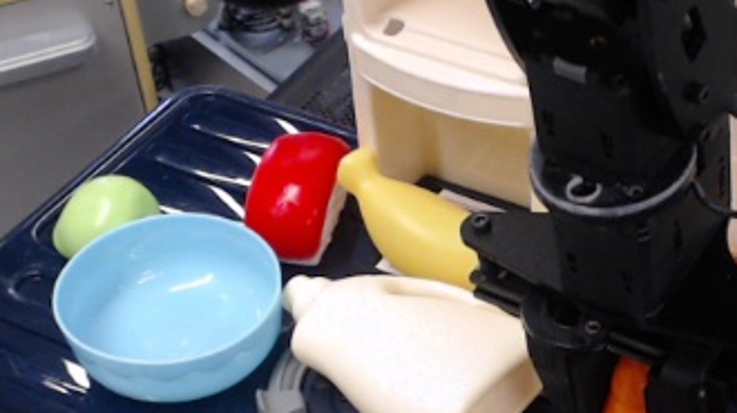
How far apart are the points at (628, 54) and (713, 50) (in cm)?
1.9
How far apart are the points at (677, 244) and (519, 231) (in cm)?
5.2
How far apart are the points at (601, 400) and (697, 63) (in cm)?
14.2
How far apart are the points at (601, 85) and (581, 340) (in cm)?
10.5
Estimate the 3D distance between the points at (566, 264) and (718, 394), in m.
0.056
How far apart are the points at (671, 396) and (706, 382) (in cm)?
1.0
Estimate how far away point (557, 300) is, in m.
0.370
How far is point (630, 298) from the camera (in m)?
0.341
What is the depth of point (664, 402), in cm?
36.2
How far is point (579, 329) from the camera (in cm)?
37.6
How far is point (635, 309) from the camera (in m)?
0.343
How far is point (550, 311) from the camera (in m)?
0.371
